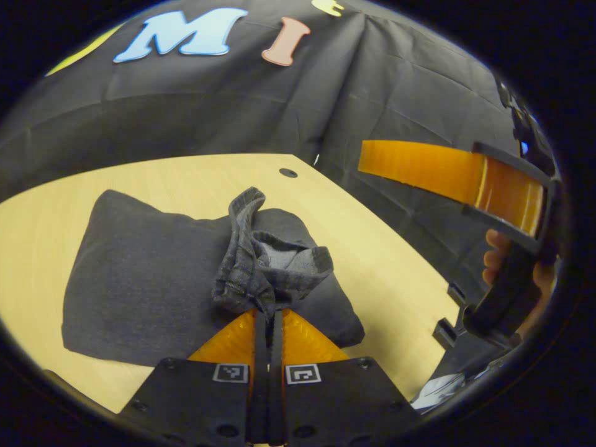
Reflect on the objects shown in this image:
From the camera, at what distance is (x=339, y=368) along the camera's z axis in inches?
2.53

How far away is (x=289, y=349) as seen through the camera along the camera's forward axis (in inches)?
3.52

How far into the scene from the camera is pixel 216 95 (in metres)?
0.495

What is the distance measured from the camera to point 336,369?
0.063 meters

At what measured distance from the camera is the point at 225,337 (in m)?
0.096

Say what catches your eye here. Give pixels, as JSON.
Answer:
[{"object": "wooden table", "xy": [357, 248]}, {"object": "bunched cuffs", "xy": [270, 267]}, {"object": "dark grey jeans", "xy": [146, 292]}]

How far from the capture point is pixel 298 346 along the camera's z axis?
0.092 metres

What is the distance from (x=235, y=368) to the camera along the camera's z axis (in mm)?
63

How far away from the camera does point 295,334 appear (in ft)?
0.352
